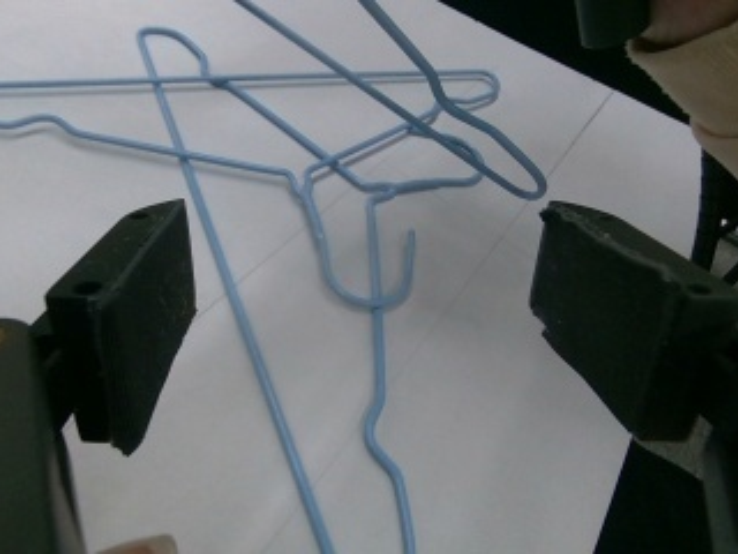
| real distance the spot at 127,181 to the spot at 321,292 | 12.8 centimeters |
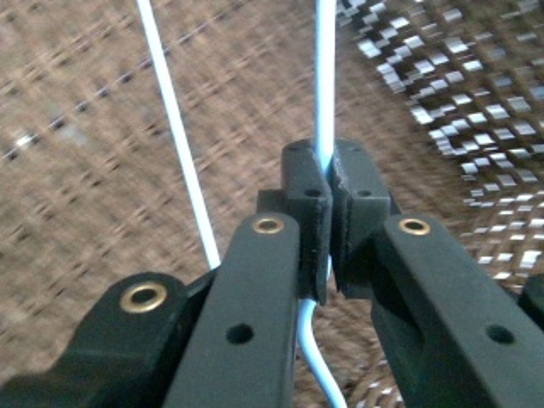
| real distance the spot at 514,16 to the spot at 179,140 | 16.2 centimeters |
